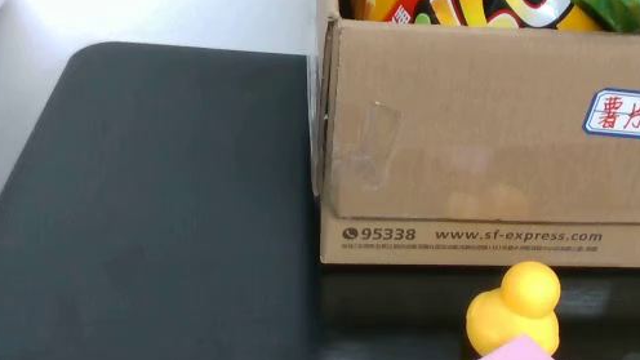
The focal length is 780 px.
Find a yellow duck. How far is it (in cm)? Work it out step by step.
Location: (511, 311)
Edges: (469, 309), (554, 309)
Apparent span = 554 − 469 = 85 px
Actual span ≈ 4.4 cm
Depth = focal length × actual span / apparent span = 780 × 4.4 / 85 = 40.4 cm
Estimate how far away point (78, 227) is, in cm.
45.0
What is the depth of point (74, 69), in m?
0.58
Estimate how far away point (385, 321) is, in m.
0.42
